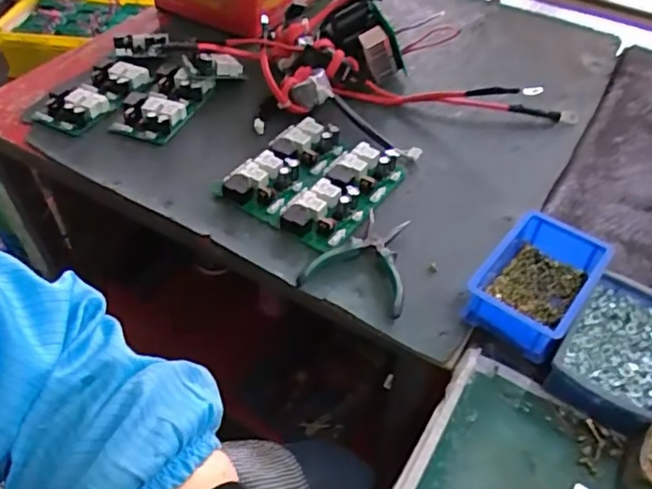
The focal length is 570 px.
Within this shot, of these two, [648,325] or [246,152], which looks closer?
[648,325]

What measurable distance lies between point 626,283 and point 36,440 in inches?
21.57

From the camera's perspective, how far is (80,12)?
6.736 feet

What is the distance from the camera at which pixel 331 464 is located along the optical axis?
61.1 cm

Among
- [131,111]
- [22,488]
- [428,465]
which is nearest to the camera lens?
[22,488]

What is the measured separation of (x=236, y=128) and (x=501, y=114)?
0.396m

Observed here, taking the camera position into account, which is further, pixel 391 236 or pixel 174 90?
pixel 174 90

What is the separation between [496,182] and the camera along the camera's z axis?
2.530 ft

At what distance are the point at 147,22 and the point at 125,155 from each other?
401 millimetres

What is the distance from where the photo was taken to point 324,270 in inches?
24.77

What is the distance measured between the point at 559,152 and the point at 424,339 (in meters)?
0.397

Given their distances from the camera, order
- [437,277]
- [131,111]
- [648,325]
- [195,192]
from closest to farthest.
[648,325]
[437,277]
[195,192]
[131,111]

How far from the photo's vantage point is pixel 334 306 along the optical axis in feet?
2.003

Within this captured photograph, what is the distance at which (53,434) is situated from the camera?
0.842ft

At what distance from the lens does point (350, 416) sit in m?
1.003

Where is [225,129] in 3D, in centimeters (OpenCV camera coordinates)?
(-14.7, -16.8, 82.5)

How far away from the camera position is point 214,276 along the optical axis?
1242 millimetres

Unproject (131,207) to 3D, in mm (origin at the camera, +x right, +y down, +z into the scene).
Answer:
(-245, -47, 709)

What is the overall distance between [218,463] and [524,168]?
64.2cm

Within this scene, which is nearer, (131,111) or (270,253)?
(270,253)

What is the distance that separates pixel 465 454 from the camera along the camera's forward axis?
1.649 feet

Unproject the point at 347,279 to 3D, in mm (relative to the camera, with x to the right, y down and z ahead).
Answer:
(23, 39, 629)

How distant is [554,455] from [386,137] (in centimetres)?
46.0
